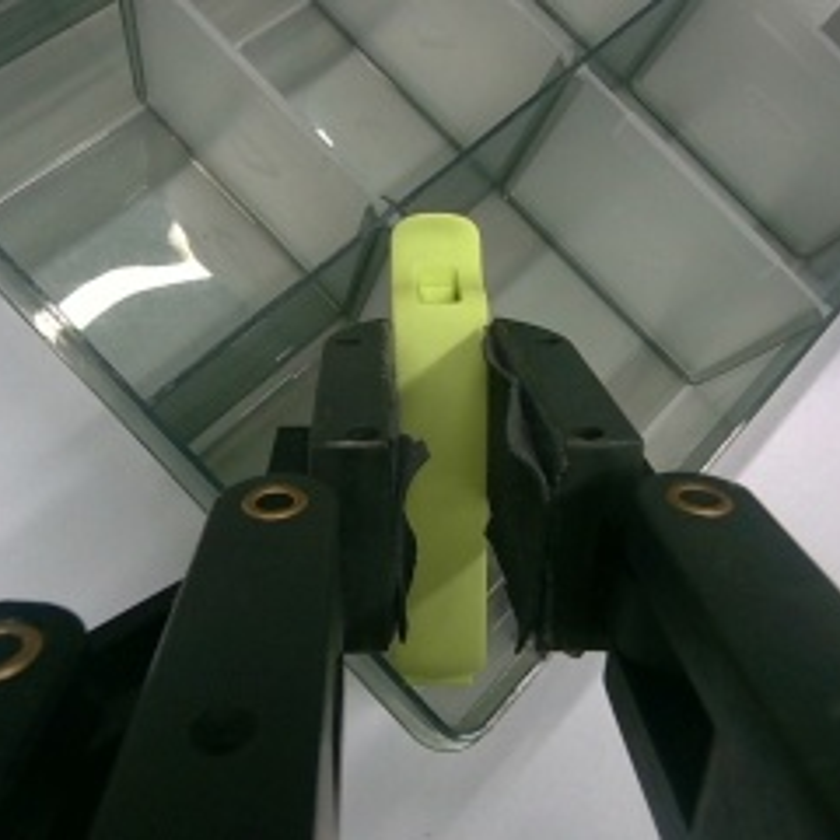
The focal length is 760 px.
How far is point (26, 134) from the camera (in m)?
0.153
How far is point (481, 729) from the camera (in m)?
0.094
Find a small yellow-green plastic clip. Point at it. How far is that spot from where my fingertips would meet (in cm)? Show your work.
Where the fingertips would meet: pixel (456, 433), depth ≈ 11.2 cm
Small yellow-green plastic clip: pixel (442, 313), depth ≈ 9.5 cm
Ahead = object depth - fingertip depth = 9.5 - 11.2 = -1.7 cm
Right of the fingertips ≈ -0.3 cm
Down from the fingertips ≈ -1.5 cm
Straight-line distance = sqrt(ahead^2 + right^2 + down^2) = sqrt((-1.7)^2 + (-0.3)^2 + (-1.5)^2) = 2.3 cm
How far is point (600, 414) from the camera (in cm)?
8.3
